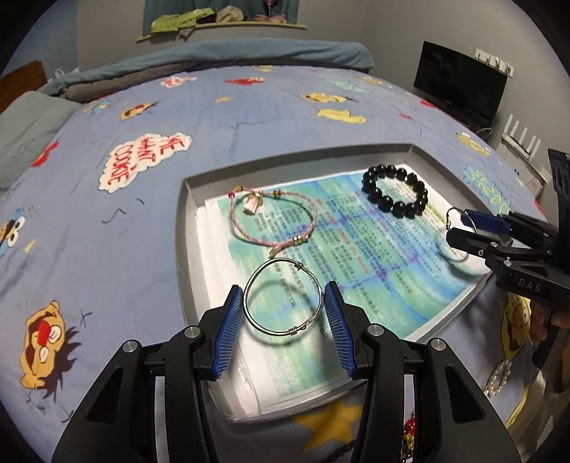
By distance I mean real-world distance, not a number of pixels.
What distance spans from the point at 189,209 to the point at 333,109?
0.377 m

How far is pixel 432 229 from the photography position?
0.192 m

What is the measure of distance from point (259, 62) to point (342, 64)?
17.40 inches

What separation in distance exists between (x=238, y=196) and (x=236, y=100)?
1.130ft

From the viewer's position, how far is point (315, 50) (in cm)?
81.6

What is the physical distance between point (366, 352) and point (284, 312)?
75 millimetres

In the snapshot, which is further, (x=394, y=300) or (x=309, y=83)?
(x=309, y=83)

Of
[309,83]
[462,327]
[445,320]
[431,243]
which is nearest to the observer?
[445,320]

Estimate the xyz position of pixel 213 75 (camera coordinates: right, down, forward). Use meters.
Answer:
(-0.270, -0.607, 0.638)

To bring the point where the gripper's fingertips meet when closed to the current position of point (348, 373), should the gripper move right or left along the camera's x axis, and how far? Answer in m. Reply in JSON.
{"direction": "right", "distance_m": 0.023}

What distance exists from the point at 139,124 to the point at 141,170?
21.7cm

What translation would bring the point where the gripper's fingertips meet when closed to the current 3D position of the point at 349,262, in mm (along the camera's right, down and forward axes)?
(50, -14, 34)

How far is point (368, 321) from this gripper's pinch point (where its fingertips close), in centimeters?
5.9

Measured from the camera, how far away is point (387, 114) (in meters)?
0.429

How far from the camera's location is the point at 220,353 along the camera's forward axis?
0.071m

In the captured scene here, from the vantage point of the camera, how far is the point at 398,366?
0.185ft

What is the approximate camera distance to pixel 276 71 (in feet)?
2.304

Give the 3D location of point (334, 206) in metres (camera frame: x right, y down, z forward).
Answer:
(0.048, -0.028, 0.206)

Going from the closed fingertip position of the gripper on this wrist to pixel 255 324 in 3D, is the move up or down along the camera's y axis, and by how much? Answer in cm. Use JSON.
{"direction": "down", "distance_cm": 2.0}

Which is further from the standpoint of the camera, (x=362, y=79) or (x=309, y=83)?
(x=362, y=79)

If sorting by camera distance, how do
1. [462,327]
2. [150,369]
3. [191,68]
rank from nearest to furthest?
1. [150,369]
2. [462,327]
3. [191,68]

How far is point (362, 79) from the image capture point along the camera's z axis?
0.743 metres

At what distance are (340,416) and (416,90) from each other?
198.7 cm

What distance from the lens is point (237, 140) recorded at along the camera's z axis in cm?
28.5

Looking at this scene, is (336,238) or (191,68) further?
(191,68)

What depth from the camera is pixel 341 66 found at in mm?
885

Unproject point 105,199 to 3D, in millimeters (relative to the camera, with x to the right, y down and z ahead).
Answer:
(-219, -43, 199)
